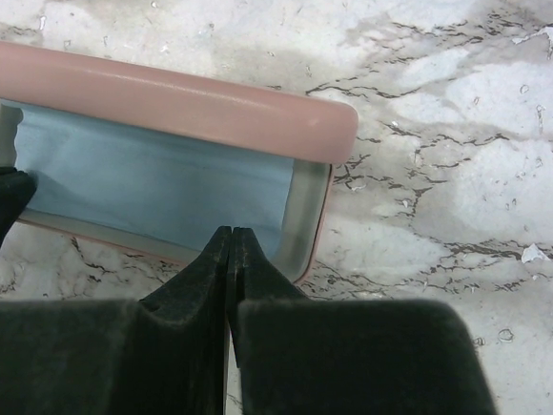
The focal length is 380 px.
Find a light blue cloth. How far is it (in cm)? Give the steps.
Location: (165, 186)
Endpoints: (17, 157), (283, 212)
Apparent size = √((283 − 17)² + (212 − 157)²) = 272 px
Real size ≈ 13.6 cm
Distance from the camera = focal length × real size / apparent size = 380 × 13.6 / 272 = 19.0 cm
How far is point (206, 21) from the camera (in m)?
0.172
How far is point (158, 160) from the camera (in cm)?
17.9
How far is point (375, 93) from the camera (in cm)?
16.3
